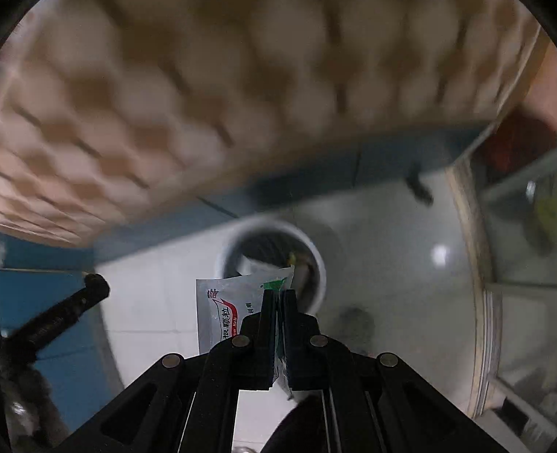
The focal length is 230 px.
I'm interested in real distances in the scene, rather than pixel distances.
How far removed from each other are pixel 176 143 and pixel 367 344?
2.198 ft

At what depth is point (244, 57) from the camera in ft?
0.365

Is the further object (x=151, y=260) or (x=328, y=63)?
(x=151, y=260)

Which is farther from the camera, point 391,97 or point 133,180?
point 133,180

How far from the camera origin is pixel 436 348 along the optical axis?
496 millimetres

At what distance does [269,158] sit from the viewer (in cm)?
24.4

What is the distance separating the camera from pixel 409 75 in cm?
13.0

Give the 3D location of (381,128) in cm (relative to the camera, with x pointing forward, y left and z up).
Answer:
(21.1, -11.2, 10.8)

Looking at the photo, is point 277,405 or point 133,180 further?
point 277,405

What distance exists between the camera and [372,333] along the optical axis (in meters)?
0.561

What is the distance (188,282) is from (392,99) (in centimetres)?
78.7

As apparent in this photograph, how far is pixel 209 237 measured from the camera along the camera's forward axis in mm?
746

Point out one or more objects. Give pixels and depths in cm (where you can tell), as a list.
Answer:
- bin (319, 282)
- silver sachet (221, 312): 12.4 cm
- glass-fronted cabinet (529, 264)

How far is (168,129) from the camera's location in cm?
15.4

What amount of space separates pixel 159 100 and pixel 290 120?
0.362ft

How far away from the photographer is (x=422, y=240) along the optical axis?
0.567 metres

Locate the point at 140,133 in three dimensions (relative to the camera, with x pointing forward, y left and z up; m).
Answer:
(0.148, 0.113, 0.078)

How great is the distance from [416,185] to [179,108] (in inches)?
26.59
